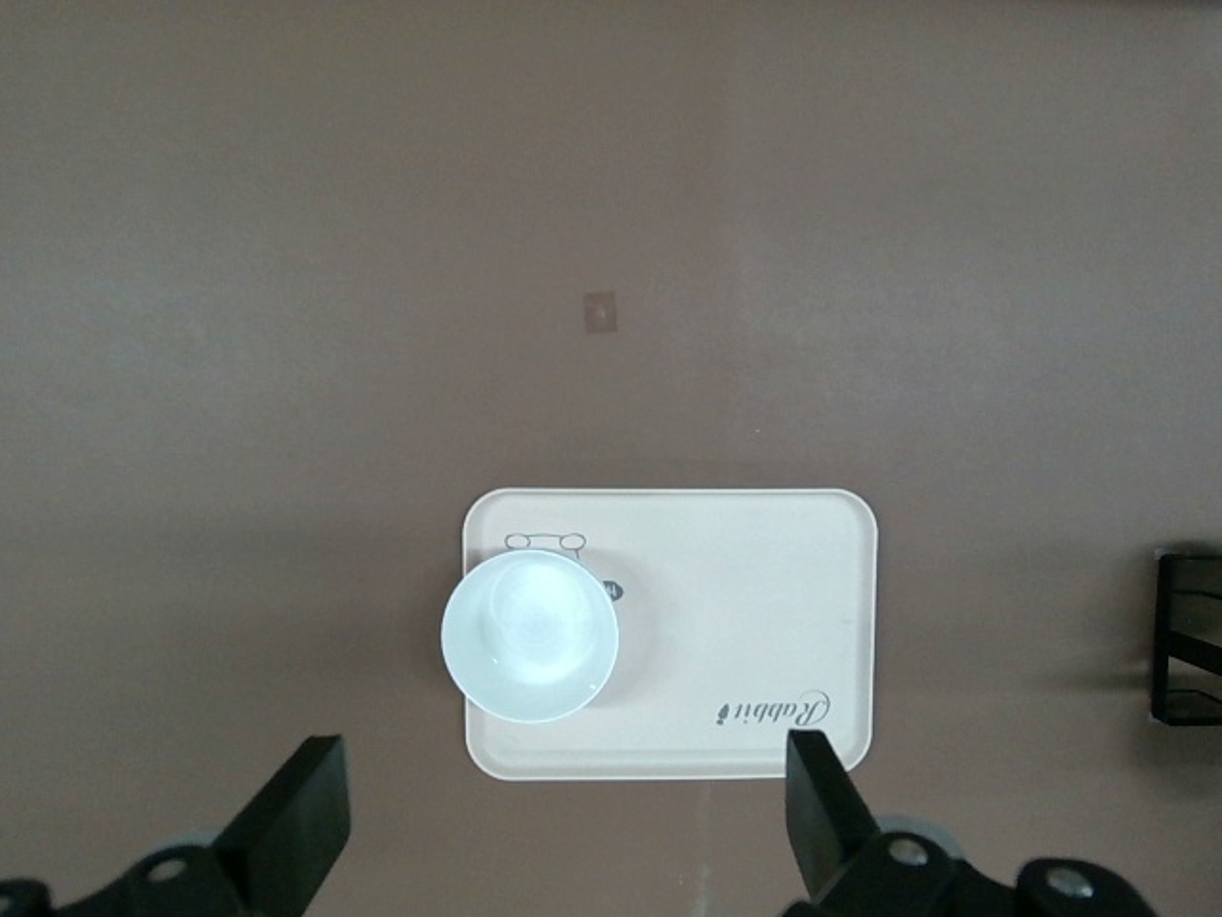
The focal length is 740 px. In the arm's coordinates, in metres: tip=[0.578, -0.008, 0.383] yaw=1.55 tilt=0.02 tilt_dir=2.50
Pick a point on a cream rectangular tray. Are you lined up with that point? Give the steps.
Cream rectangular tray: pixel (745, 587)
Going straight down, the gripper lands at: (599, 511)
Offset right in the picture: about 0.108 m
Offset up in the picture: about -0.059 m
Picture right, in the arm's axes = (cos(yaw), sin(yaw)) = (cos(1.55), sin(1.55)) = (0.021, 1.000)
Picture up, in the arm's axes = (-sin(yaw), cos(yaw)) = (-1.000, 0.021)
Move = offset right * picture right + offset up * picture up = 0.108 * (0.021, 1.000) + (-0.059) * (-1.000, 0.021) = (0.061, 0.107) m
Goal = tip + move = (0.578, -0.008) + (0.061, 0.107) = (0.639, 0.099) m
Length of the move = sqrt(0.061^2 + 0.107^2) = 0.123 m
Lined up (within 0.02 m)? 0.123 >= 0.02, so no
